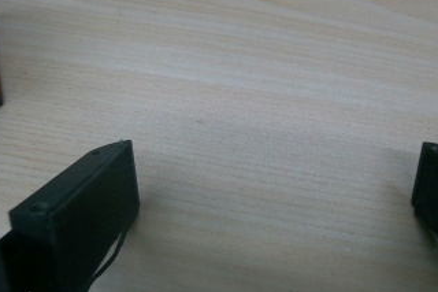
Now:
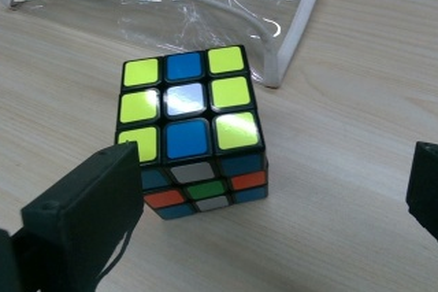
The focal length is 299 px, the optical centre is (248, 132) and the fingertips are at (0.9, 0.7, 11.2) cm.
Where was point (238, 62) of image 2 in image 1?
out of view
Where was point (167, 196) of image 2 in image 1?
out of view
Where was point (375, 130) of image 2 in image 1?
[157, 9]
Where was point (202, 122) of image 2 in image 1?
out of view
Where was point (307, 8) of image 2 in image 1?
out of view
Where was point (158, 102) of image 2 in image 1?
out of view
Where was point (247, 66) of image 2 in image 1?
out of view
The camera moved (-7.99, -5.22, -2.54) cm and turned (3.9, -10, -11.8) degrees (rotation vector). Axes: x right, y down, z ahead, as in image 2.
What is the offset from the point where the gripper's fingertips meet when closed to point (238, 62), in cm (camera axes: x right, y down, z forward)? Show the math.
In image 1: out of view, so can't triangulate
Depth by eye ~ 13.0 cm
Right of the camera = (x - centre x) * depth / focal length = (238 - 248) * 13.0 / 299 = -0.4 cm
Down from the camera = (y - centre y) * depth / focal length = (62 - 132) * 13.0 / 299 = -3.0 cm
From the fingertips = (right, down, depth) - fingertips = (-0.4, -3.0, 13.0) - (0.9, 0.7, 11.2) = (-1.3, -3.7, 1.8) cm
Between the fingers? no
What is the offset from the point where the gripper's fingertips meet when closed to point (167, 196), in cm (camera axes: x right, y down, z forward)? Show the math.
In image 1: out of view, so can't triangulate
Depth by eye ~ 12.7 cm
Right of the camera = (x - centre x) * depth / focal length = (167 - 248) * 12.7 / 299 = -3.4 cm
Down from the camera = (y - centre y) * depth / focal length = (196 - 132) * 12.7 / 299 = 2.7 cm
From the fingertips = (right, down, depth) - fingertips = (-3.4, 2.7, 12.7) - (0.9, 0.7, 11.2) = (-4.3, 2.0, 1.5) cm
Between the fingers? no
